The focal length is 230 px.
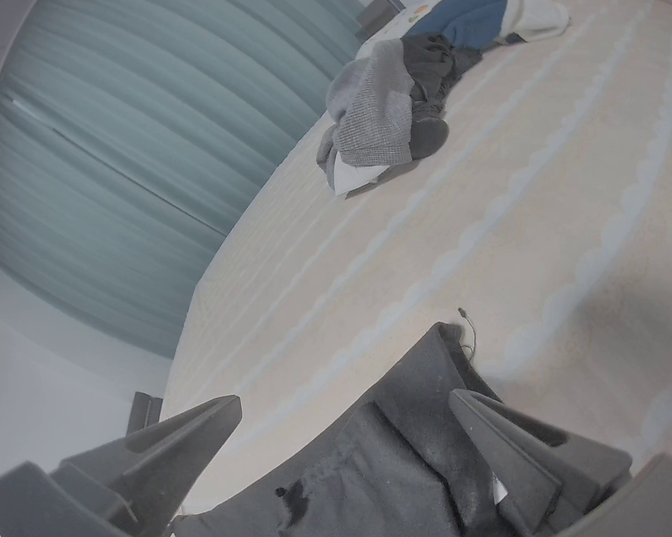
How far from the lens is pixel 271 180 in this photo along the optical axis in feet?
3.312

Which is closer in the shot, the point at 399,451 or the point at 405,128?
the point at 399,451

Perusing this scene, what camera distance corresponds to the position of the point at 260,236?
1.932ft

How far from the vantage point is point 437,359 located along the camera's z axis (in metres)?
0.109

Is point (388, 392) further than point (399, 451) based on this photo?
Yes

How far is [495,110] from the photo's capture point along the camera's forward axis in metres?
0.184

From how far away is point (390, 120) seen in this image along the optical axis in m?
0.212

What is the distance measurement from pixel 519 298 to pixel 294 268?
27.6cm

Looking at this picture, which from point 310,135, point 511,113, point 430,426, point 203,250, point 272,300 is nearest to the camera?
point 430,426

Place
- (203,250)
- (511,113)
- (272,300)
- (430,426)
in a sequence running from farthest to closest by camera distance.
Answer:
(203,250) → (272,300) → (511,113) → (430,426)

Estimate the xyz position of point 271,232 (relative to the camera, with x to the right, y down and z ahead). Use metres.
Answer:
(-0.149, -0.084, 0.519)

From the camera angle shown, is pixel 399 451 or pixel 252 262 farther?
pixel 252 262

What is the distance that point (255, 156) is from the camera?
1.294m

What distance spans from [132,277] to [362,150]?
2.036 meters

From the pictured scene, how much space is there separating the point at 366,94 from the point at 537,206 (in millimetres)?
193

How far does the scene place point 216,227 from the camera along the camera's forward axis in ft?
4.802

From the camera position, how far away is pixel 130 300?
1.530m

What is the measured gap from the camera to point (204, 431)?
5.9cm

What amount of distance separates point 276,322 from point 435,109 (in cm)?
34.4

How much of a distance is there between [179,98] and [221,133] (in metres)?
0.332

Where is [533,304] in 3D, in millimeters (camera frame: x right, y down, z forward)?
(107, 18, 99)

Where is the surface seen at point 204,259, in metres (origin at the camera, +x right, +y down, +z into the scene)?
(-0.975, -0.077, 1.557)
